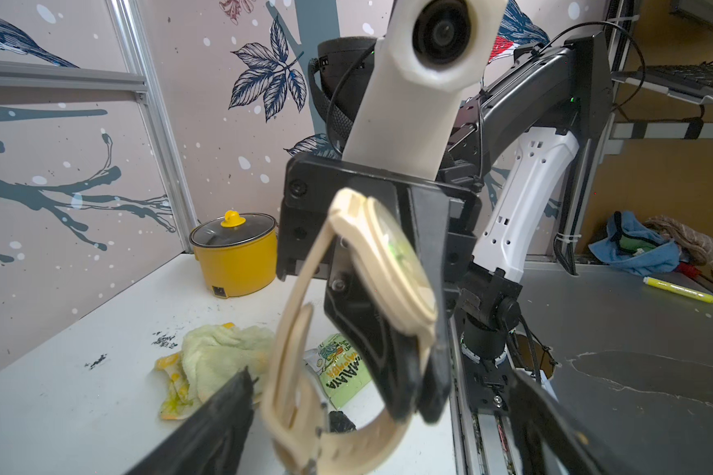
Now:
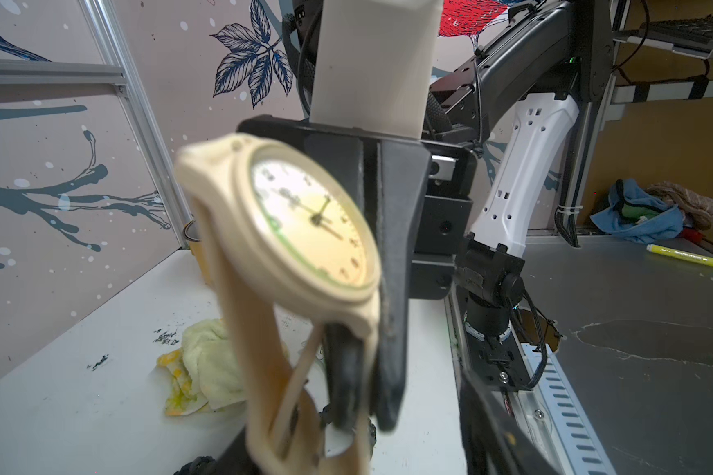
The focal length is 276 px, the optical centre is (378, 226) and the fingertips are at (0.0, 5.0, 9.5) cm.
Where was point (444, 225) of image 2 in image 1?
[452, 256]
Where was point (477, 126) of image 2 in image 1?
[478, 162]
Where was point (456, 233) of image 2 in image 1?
[461, 262]
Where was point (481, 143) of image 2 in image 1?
[481, 178]
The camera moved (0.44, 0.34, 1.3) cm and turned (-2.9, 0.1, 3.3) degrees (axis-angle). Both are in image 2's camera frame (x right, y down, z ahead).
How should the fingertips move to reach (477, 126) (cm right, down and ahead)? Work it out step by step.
Match in image 1: (478, 162)
Lens distortion: small, but non-square pixels can throw off triangulation
Estimated depth ≈ 23.8 cm
Right of the camera ≈ 8.6 cm
Down from the camera ≈ -8.1 cm
Offset = (right, down, depth) - fingertips = (8.6, -8.1, 23.8) - (0.0, 5.0, 9.5) = (8.6, -13.1, 14.3) cm
Would closing now pinch that exact spot? no
